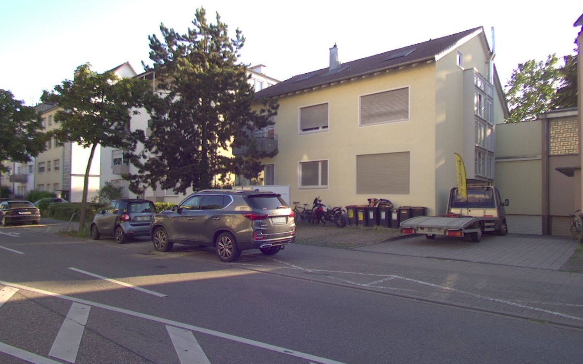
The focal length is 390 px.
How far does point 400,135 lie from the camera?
19224mm

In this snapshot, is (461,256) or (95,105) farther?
(95,105)

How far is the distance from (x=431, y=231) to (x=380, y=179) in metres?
6.96

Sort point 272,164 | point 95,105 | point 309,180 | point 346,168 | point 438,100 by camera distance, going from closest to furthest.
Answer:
point 95,105 → point 438,100 → point 346,168 → point 309,180 → point 272,164

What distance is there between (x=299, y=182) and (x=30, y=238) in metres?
13.6

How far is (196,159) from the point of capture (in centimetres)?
2120

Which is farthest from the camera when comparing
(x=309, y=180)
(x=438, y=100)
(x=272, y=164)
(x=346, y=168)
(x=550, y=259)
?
(x=272, y=164)

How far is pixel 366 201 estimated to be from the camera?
20217mm

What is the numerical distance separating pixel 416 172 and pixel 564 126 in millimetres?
12596

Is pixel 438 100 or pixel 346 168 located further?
pixel 346 168

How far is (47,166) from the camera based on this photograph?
156ft

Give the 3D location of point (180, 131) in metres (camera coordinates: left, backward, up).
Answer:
(6.26, -21.94, 2.76)

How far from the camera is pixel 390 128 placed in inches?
769

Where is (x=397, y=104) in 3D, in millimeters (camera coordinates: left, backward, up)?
(-5186, -19498, 3690)

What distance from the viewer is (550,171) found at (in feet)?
81.6

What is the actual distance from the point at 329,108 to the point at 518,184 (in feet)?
45.3

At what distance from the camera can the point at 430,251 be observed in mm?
11900

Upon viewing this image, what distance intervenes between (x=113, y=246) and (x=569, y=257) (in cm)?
1383

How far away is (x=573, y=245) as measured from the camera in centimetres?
1338

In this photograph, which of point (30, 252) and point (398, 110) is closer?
point (30, 252)

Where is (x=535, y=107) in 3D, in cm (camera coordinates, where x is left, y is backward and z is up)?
(-3078, -5122, 910)

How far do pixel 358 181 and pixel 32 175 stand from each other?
48754mm

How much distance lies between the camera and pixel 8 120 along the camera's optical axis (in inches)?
1037
